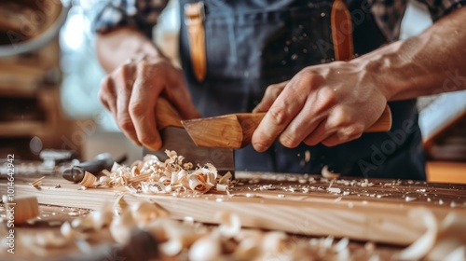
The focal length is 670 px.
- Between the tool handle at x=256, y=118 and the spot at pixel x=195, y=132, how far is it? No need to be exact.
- 3 in.
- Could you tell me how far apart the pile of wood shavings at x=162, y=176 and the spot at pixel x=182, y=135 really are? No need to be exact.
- 3 in.
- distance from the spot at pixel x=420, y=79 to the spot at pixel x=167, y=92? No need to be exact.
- 13 in.
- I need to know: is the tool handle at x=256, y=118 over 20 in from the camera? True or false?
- True.
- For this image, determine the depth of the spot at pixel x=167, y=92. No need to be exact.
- 36 in.
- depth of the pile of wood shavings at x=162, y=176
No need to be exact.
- 32 in.
